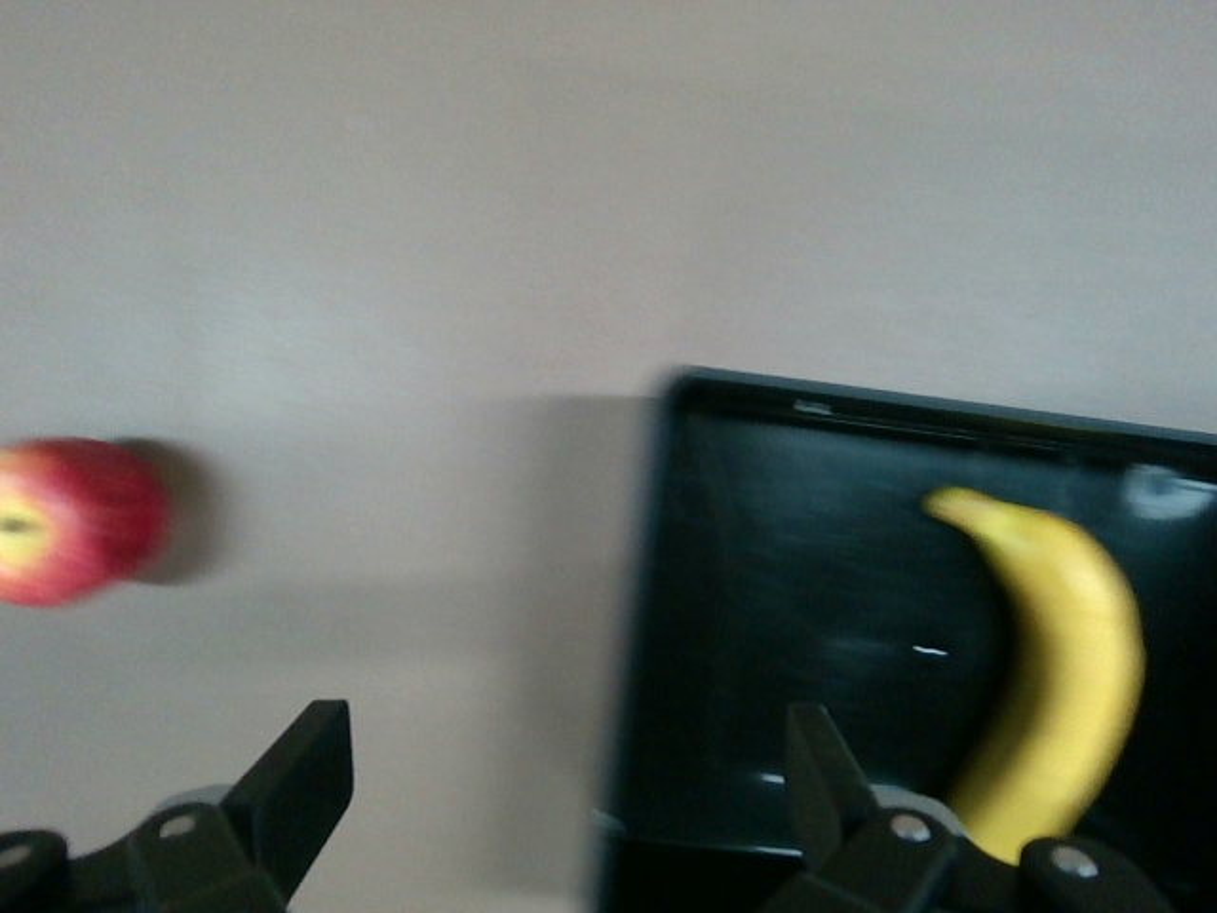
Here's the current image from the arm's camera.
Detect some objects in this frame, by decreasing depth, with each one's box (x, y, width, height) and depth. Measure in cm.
- black plastic tray: [601, 371, 616, 538], 35.0 cm
- yellow banana: [924, 487, 221, 377], 32.2 cm
- red apple: [0, 437, 171, 170], 29.2 cm

